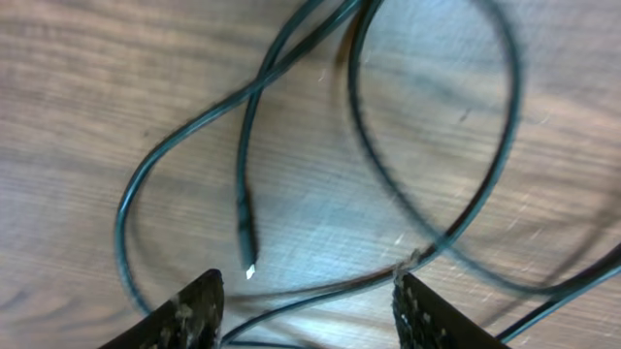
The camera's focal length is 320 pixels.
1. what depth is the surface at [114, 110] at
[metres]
0.143 m
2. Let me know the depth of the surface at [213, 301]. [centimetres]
8.7 cm
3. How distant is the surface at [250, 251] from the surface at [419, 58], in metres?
0.121 m
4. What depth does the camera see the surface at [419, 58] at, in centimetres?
12.6 cm
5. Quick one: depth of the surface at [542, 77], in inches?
4.9 in
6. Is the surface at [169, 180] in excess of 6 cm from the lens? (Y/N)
Y
